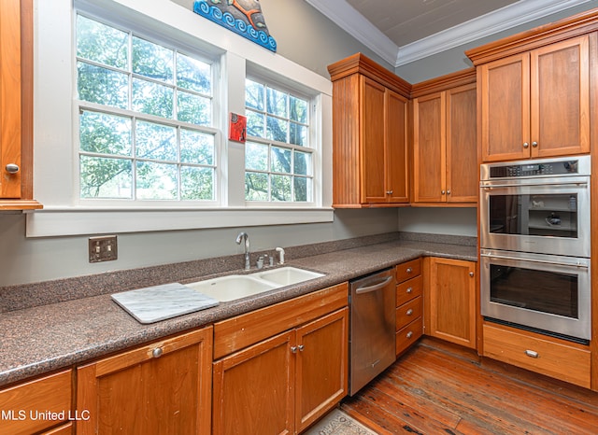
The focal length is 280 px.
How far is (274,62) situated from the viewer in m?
2.11

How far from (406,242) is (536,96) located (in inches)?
69.6

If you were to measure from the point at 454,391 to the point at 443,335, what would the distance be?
61cm

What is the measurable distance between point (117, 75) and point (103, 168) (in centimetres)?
51

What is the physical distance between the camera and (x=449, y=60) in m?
3.09

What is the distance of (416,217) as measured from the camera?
3424 millimetres

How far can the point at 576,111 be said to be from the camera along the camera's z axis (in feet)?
6.26

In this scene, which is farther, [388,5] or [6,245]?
[388,5]

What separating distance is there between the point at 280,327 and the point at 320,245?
115cm

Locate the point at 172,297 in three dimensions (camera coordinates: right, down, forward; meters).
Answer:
(-0.57, 0.36, 1.28)

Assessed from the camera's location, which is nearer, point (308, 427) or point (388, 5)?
point (308, 427)

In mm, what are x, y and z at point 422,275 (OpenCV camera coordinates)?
(1155, 545, 2648)

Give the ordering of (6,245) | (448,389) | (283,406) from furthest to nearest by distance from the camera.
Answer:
(448,389) → (283,406) → (6,245)

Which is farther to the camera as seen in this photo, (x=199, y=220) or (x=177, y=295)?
(x=199, y=220)

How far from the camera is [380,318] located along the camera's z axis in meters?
2.06

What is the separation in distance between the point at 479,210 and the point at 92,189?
2.65 m

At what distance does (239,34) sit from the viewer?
1881mm

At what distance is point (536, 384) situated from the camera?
2100 mm

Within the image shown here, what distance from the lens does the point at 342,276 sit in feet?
5.70

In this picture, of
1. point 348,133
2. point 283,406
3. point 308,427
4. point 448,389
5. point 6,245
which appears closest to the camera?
point 6,245

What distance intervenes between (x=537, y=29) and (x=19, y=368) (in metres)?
3.23

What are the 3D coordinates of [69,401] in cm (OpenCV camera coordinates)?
(-68, 55, 84)

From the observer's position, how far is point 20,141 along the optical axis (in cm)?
95
